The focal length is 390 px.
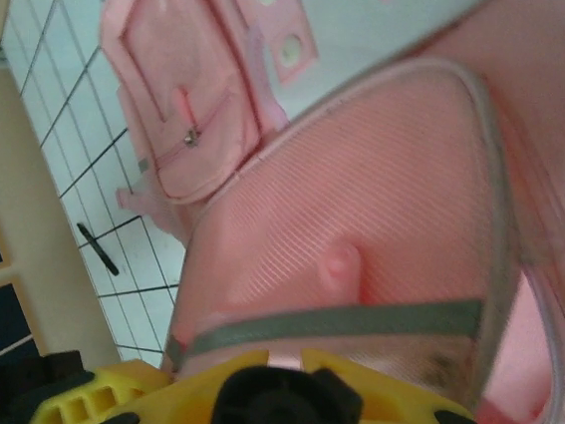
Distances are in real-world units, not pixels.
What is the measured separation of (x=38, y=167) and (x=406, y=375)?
0.863m

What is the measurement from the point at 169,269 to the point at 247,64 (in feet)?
1.117

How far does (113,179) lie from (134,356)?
0.343 meters

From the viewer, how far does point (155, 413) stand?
0.062 meters

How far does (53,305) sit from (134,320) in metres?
0.233

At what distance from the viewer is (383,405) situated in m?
0.069

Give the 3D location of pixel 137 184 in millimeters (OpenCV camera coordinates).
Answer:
(-182, -35, 489)

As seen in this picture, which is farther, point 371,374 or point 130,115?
point 130,115

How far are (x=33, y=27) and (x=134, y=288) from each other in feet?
1.384

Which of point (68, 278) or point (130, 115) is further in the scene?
point (68, 278)

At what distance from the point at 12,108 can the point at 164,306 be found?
0.560 m

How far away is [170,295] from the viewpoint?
1.681ft

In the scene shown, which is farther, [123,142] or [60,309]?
[60,309]

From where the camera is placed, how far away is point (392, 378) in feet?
0.239

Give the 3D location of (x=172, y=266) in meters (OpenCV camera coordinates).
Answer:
(-0.137, 0.068, 0.485)

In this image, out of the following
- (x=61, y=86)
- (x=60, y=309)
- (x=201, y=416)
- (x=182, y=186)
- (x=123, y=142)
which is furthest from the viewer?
(x=60, y=309)

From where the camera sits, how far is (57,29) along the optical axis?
53.1cm

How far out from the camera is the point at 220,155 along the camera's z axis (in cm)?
24.7

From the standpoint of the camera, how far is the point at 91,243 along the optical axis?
2.156 feet

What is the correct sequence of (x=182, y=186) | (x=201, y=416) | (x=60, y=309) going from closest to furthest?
(x=201, y=416) < (x=182, y=186) < (x=60, y=309)

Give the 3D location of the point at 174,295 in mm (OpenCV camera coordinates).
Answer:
(-140, 109, 504)

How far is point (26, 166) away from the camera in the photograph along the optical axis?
30.14 inches

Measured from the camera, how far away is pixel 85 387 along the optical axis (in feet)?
0.589
